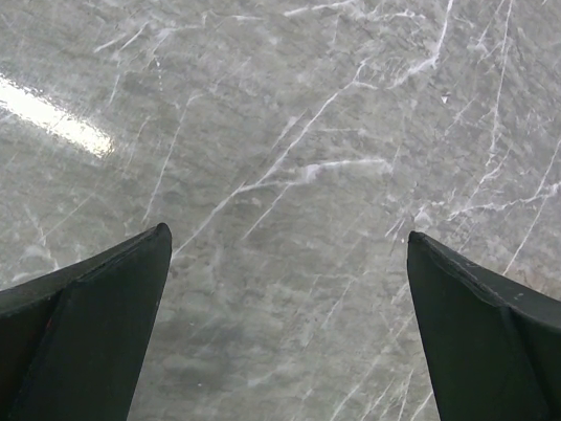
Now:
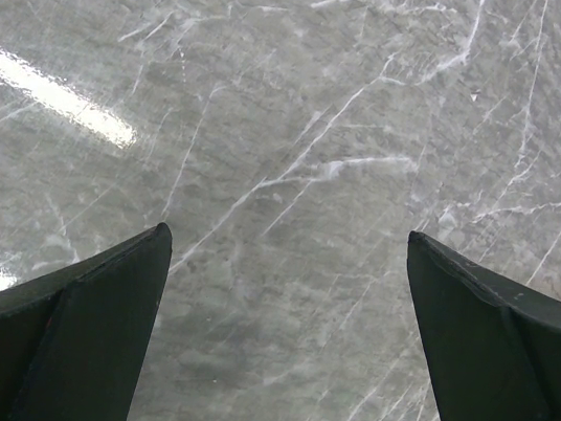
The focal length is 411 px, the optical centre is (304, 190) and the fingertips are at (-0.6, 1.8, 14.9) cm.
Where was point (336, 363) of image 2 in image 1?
[319, 362]
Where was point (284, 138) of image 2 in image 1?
[261, 144]
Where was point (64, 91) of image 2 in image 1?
[40, 102]
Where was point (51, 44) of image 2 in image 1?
[26, 56]
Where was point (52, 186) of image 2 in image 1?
[31, 197]
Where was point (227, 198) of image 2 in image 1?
[207, 204]
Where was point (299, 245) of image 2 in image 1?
[279, 248]
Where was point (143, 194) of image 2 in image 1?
[123, 202]
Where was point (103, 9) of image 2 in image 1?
[77, 21]
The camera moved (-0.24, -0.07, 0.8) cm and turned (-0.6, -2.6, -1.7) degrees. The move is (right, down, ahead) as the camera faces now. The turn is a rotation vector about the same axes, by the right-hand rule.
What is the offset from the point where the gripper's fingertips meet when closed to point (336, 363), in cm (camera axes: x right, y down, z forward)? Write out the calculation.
Same point in image 1: (319, 362)
Lens distortion: small
With the camera's turn undone = (319, 362) rotated by (0.6, 2.6, 1.7) degrees = (333, 358)
Shift in y = 358 - 363 = -5 px, too small to triangulate
Depth by eye ≈ 33.3 cm
Right of the camera ≈ 2.6 cm
Down from the camera ≈ 14.2 cm
Offset = (right, down, depth) - fingertips = (2.6, 14.2, 33.3) - (-0.6, 1.8, 14.9) = (3.2, 12.4, 18.4) cm
Would the fingertips close on that exact spot? no
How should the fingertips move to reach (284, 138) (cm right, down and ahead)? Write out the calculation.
Same point in image 1: (261, 144)
Lens distortion: small
With the camera's turn undone = (261, 144) rotated by (0.6, 2.6, 1.7) degrees = (281, 139)
Shift in x = 281 - 284 = -3 px, too small to triangulate
Depth by eye ≈ 31.3 cm
Right of the camera = (x - centre x) × depth / focal length = (284 - 304) × 31.3 / 411 = -1.5 cm
Down from the camera = (y - centre y) × depth / focal length = (138 - 190) × 31.3 / 411 = -4.0 cm
Offset = (right, down, depth) - fingertips = (-1.5, -4.0, 31.3) - (-0.6, 1.8, 14.9) = (-0.9, -5.8, 16.4) cm
Would the fingertips close on that exact spot? no
